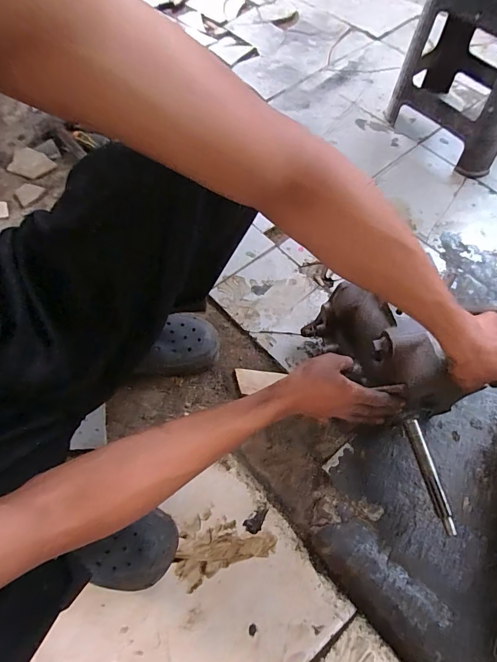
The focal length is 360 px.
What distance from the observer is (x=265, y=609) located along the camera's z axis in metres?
0.48

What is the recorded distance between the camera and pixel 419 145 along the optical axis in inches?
37.67

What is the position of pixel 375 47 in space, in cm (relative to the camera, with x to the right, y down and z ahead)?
(39.3, -84.2, 117.4)

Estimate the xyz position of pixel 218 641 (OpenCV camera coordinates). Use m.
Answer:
(-0.043, 0.450, 0.466)

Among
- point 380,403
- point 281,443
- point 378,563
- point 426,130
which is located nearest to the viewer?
point 380,403

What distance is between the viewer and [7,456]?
37.2cm

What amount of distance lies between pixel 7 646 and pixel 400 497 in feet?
1.70

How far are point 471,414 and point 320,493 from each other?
30.6 cm

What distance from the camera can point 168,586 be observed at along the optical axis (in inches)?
19.84

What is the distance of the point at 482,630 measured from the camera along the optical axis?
43.5cm

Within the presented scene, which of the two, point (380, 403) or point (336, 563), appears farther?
point (336, 563)

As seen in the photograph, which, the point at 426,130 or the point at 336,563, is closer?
the point at 336,563

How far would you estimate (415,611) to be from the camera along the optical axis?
1.456ft

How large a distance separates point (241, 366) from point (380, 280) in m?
0.40

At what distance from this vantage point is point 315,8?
1297 millimetres

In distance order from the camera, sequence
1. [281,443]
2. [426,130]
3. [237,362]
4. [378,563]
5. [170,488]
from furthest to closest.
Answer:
[426,130], [237,362], [281,443], [378,563], [170,488]

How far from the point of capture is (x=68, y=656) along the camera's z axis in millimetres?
469

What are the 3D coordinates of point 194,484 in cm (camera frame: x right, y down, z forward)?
(-8.9, 26.3, 57.7)

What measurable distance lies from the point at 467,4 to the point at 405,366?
2.496 feet

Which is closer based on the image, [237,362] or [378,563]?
[378,563]

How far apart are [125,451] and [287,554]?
348mm

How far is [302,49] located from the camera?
121.2 centimetres

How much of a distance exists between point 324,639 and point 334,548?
0.401 ft
